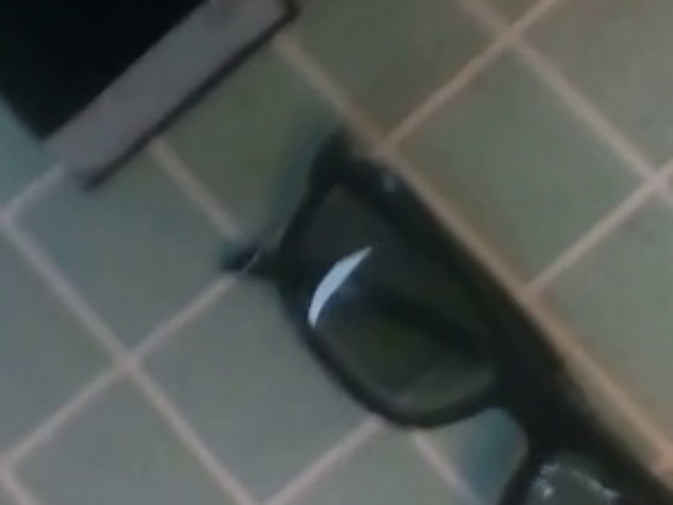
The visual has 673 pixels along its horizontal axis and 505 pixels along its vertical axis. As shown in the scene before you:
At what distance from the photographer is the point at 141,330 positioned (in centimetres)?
33.4

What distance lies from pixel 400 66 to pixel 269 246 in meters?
0.054

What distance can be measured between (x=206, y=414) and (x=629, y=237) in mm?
107

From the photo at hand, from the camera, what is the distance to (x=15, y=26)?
12.92 inches

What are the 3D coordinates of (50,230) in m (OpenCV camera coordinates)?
(-0.069, -0.005, 0.343)

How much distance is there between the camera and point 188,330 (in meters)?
0.333

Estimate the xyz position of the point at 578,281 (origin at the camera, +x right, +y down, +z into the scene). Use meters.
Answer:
(0.056, 0.007, 0.324)

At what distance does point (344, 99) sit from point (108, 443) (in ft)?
0.328

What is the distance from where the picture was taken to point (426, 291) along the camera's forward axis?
32.0 cm

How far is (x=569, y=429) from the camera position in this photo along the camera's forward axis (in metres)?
0.301

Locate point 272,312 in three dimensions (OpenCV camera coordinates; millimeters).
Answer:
(-15, 14, 331)

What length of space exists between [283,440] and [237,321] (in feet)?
0.101

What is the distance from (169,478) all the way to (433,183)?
9.3 centimetres

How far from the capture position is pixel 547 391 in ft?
0.992

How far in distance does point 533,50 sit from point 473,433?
0.308ft

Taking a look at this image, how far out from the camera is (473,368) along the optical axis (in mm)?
311

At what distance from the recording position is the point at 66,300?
0.338 m

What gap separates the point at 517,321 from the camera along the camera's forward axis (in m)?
0.310
